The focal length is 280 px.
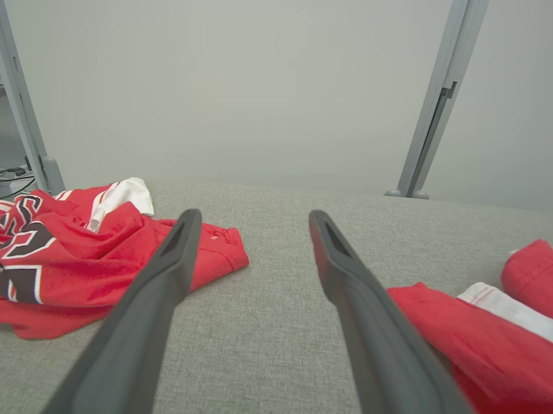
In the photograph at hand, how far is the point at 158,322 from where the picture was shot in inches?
2.66

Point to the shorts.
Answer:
(471, 333)

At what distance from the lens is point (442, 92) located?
61.2 cm

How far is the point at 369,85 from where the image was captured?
0.603 m

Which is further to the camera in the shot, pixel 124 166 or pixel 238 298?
pixel 124 166

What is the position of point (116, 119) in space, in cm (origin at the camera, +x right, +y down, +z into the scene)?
(-41.2, -22.3, 69.0)

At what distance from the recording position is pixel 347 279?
7.6 cm

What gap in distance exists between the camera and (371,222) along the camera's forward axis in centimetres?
34.7

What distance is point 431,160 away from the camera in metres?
0.681

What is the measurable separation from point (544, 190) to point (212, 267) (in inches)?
33.21

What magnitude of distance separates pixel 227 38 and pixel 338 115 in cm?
29.4

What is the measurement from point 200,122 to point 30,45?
1.473ft

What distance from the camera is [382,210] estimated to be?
0.382 m

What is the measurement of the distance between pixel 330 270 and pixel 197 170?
709 mm

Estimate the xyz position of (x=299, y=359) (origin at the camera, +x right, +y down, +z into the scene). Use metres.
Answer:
(0.015, 0.104, 0.193)

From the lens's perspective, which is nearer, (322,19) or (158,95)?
(322,19)

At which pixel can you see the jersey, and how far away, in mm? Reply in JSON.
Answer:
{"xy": [68, 253], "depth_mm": 196}

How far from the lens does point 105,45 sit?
23.64 inches

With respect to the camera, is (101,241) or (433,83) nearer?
(101,241)
